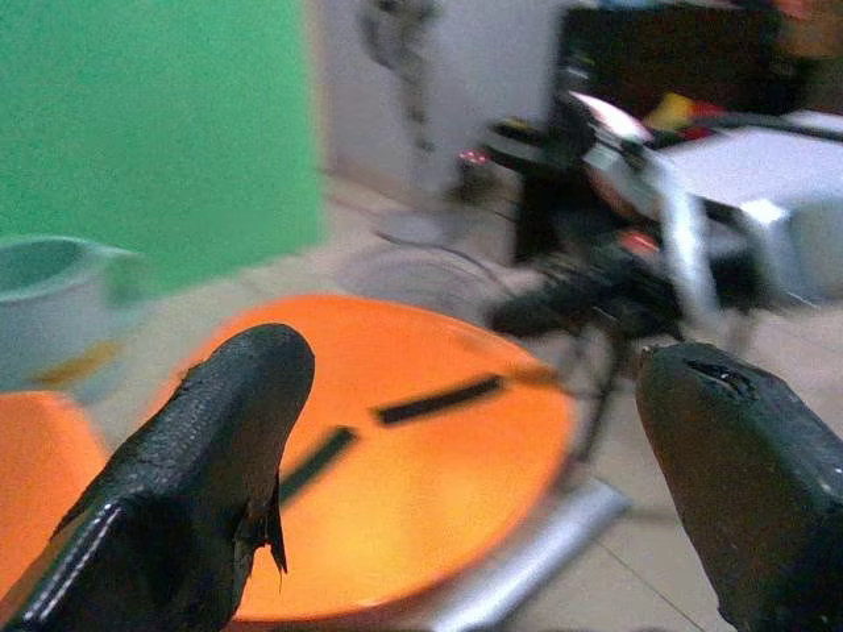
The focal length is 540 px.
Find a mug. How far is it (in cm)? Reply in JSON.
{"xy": [74, 292], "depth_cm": 29.3}
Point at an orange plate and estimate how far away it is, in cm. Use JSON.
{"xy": [428, 490], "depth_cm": 27.1}
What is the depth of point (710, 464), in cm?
7.9
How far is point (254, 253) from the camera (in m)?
0.470
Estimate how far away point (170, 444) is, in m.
0.063
